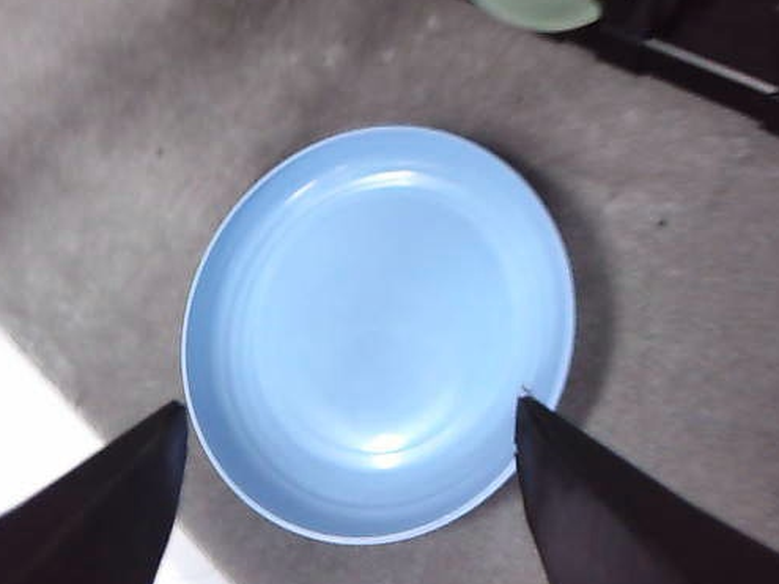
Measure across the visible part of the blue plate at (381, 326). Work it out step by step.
True size ≈ 19.8 cm
Edges: (265, 517), (488, 151)
Size in pixels = √((488 - 265)² + (517 - 151)²) = 429 px
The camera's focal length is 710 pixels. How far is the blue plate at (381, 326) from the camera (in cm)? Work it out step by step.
Distance from the camera = focal length × true size / size in pixels = 710 × 19.8 / 429 = 32.8 cm
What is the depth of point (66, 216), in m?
0.474
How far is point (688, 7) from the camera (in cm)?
33.1
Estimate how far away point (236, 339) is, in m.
0.378
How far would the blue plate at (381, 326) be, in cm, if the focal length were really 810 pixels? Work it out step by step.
Distance from the camera = focal length × true size / size in pixels = 810 × 19.8 / 429 = 37.4 cm
